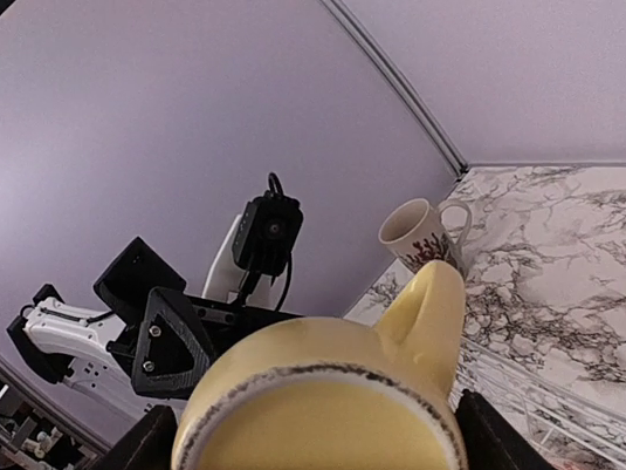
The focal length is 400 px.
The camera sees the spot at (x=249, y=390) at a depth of 73 mm.
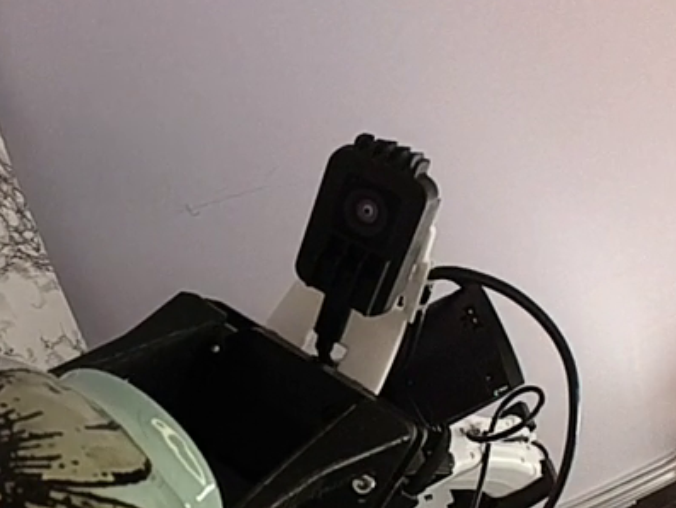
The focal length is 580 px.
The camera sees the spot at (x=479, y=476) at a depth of 389 mm.
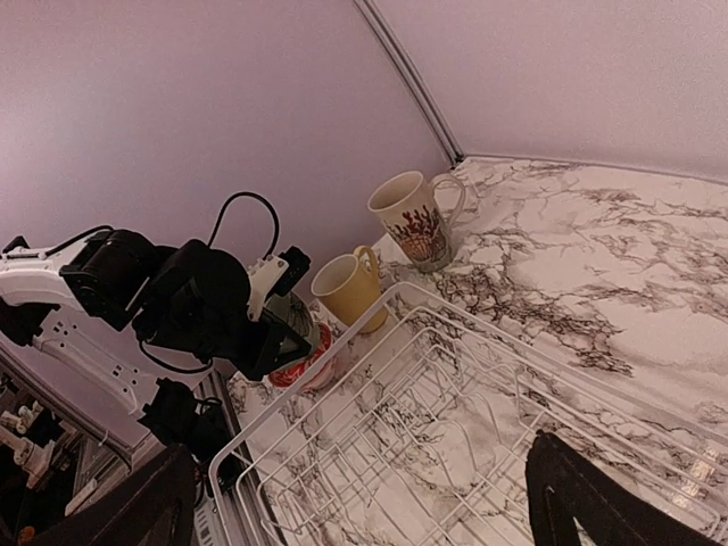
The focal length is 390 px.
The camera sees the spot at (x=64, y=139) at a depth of 531 mm.
